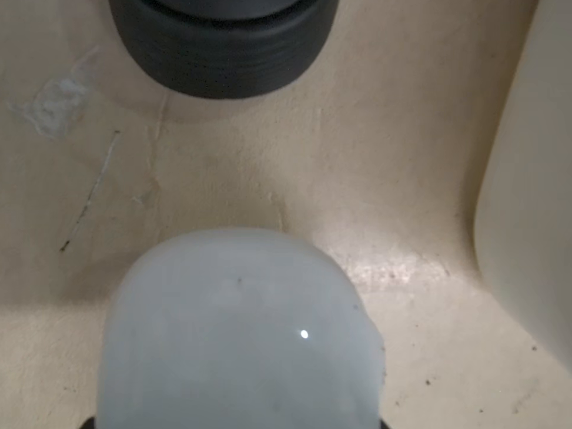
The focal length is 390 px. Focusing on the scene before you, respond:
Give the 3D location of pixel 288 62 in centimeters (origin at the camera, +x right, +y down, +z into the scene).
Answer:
(0.0, -3.3, 9.3)

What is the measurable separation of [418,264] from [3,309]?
0.441 feet

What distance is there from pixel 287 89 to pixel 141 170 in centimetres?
4.7

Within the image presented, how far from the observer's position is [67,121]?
0.104m

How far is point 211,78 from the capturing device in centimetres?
9.0

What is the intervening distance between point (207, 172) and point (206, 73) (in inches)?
1.27

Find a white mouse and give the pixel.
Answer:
(241,348)

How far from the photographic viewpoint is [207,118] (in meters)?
0.111

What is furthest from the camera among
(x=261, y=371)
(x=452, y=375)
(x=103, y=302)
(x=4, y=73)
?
(x=452, y=375)

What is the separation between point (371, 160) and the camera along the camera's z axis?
0.123 m

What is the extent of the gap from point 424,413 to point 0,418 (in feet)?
0.501

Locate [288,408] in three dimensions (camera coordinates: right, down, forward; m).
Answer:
(0.000, 0.033, 0.072)

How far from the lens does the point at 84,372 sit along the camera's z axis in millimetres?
127

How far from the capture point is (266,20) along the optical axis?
82mm

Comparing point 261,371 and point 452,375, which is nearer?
point 261,371

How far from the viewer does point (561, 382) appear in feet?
0.527

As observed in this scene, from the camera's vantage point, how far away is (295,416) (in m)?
0.072
